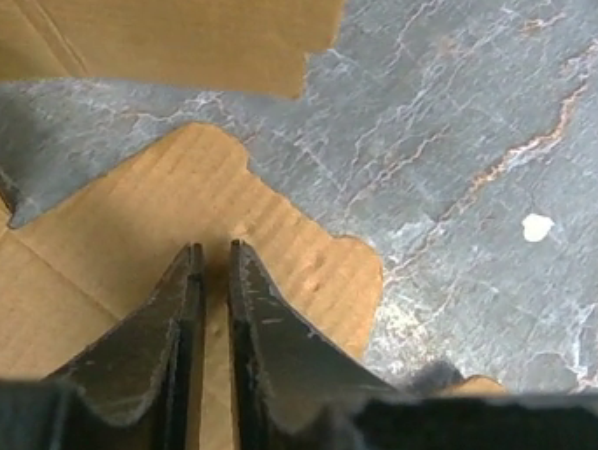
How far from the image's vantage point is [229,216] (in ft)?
0.509

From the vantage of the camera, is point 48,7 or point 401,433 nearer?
point 401,433

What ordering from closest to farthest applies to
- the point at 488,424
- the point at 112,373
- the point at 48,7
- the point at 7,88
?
1. the point at 488,424
2. the point at 112,373
3. the point at 48,7
4. the point at 7,88

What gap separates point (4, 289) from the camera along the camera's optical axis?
0.483 ft

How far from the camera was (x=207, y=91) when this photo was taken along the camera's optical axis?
15.8cm

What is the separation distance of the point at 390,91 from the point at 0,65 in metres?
0.089

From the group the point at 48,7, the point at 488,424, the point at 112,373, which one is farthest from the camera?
the point at 48,7

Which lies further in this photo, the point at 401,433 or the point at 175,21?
the point at 175,21

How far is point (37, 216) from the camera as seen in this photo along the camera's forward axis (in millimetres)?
150

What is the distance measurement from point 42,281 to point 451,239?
93mm

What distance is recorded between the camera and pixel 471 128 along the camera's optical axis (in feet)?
0.544

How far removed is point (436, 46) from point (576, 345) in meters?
0.076

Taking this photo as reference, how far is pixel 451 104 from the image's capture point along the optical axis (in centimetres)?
16.6

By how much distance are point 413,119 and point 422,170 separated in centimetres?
1.2

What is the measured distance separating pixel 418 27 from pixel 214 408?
101 mm

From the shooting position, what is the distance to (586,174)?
0.169 meters

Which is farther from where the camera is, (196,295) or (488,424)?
(196,295)

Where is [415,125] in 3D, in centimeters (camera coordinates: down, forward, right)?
(-2.4, 16.4, 2.7)

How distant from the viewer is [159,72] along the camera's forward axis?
0.479ft

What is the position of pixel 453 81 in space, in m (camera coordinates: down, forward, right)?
(-0.034, 0.166, 0.037)

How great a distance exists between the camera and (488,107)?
0.167m

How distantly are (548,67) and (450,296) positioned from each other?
61 mm

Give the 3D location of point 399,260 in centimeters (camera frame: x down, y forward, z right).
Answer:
(0.8, 16.1, 2.3)
